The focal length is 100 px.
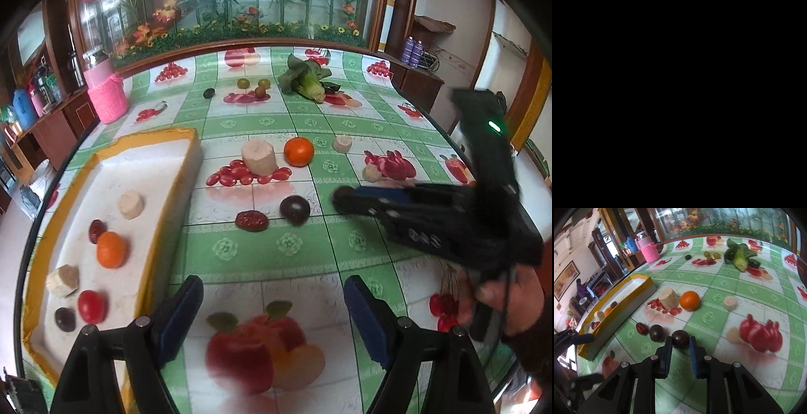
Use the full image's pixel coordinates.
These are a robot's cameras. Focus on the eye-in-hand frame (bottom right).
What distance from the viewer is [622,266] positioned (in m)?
3.59

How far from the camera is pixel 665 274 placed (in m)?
0.30

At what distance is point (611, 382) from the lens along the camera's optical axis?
0.144ft

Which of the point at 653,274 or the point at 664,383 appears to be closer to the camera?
the point at 664,383

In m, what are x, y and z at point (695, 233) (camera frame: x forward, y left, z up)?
(0.884, -0.194, 0.994)

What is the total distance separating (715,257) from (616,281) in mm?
4068

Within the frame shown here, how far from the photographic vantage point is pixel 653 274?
1.081 feet

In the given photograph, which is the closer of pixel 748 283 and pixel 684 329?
pixel 684 329

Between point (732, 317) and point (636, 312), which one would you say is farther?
point (636, 312)

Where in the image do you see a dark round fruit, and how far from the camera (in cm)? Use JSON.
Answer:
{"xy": [680, 338], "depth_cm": 12.1}

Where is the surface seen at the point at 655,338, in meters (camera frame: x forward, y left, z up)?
(0.144, 0.038, -0.039)

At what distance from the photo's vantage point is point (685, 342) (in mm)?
122

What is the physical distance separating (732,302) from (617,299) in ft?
1.16

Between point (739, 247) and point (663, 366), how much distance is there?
32.2cm

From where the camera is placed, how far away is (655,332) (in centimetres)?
14.3

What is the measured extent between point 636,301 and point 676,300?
0.10 metres

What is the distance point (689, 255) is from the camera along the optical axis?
1.063 ft

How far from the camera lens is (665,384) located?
0.353ft

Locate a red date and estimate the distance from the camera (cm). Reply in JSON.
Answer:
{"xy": [641, 328], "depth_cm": 16.6}
